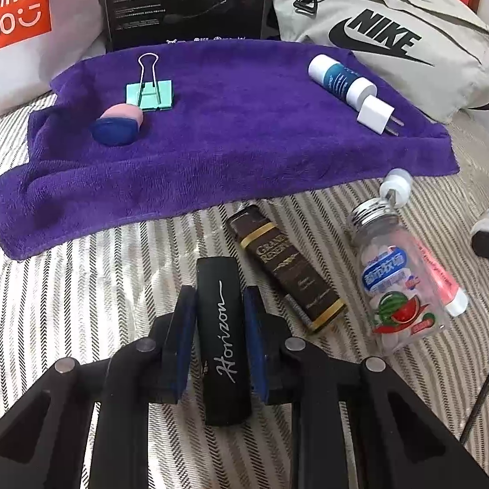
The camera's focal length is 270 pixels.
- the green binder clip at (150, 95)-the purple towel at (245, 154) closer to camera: The purple towel.
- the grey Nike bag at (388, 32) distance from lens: 21.9 cm.
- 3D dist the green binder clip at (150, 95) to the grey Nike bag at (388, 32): 30.3 cm.
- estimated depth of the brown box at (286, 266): 12.9 cm.
